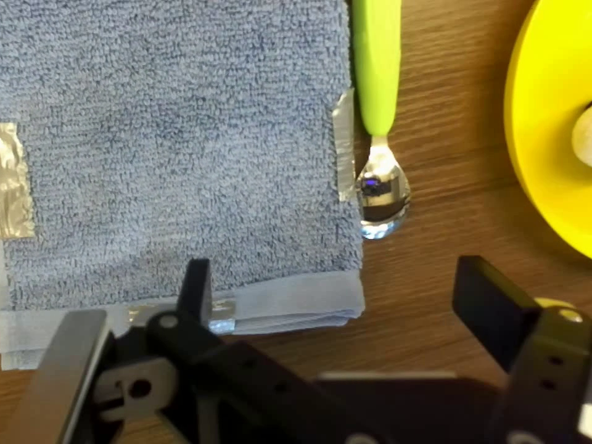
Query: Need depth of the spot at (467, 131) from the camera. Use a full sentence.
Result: The estimated depth of the spot at (467, 131) from the camera is 22.7 cm.
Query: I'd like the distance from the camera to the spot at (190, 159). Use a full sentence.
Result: The camera is separated from the spot at (190, 159) by 19.8 cm.
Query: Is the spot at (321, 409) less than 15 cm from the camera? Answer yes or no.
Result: Yes
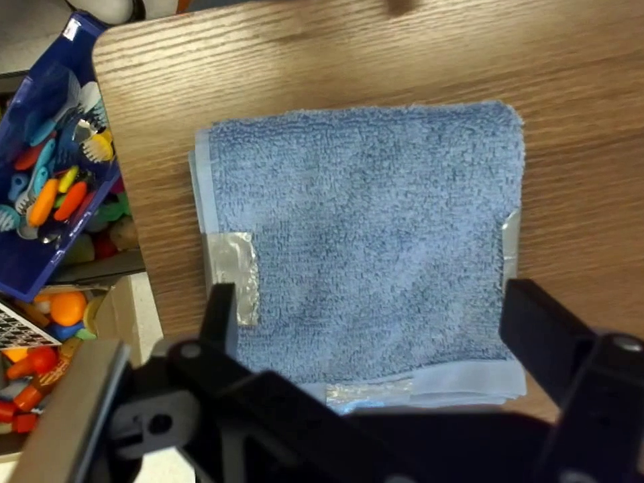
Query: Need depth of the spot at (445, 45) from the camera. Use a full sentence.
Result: The estimated depth of the spot at (445, 45) from the camera is 25.9 cm.
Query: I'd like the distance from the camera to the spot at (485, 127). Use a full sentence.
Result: The camera is separated from the spot at (485, 127) by 23.6 cm.
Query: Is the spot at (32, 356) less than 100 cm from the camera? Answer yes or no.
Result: Yes
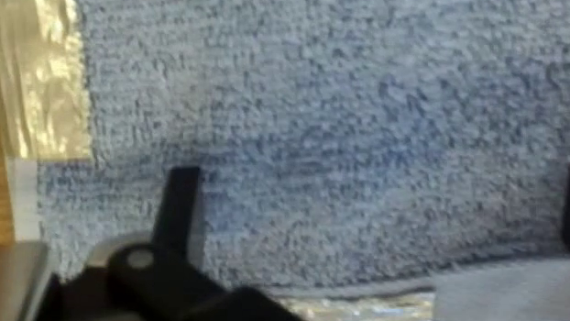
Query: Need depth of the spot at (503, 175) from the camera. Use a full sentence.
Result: The estimated depth of the spot at (503, 175) from the camera is 17.2 cm.
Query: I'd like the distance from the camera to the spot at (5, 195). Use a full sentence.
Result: The camera is separated from the spot at (5, 195) by 18.5 cm.
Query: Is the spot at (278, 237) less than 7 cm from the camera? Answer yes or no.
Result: No
